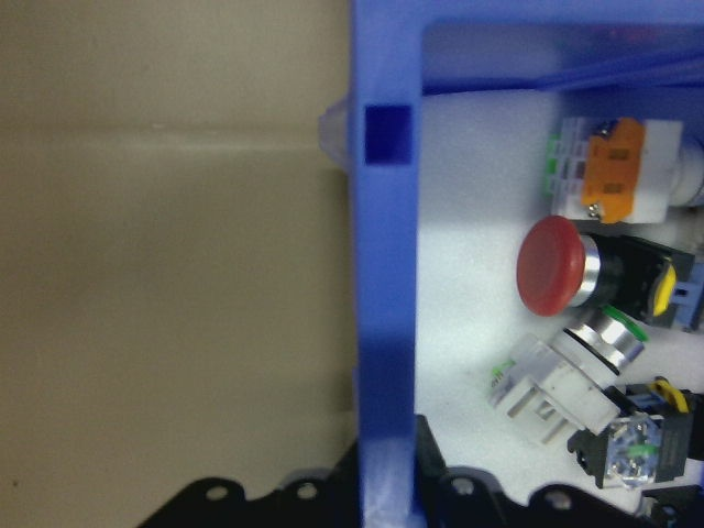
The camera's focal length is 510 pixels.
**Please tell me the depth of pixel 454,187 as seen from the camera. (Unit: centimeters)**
Approximately 23.2 centimeters

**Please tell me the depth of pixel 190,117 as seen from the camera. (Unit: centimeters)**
Approximately 25.6 centimeters

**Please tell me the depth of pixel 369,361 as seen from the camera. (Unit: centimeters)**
Approximately 10.6 centimeters

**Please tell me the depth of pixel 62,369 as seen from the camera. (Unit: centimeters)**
Approximately 27.3 centimeters

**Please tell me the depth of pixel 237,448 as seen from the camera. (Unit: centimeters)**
Approximately 29.6 centimeters

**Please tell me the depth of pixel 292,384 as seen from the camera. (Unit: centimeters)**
Approximately 28.9 centimeters

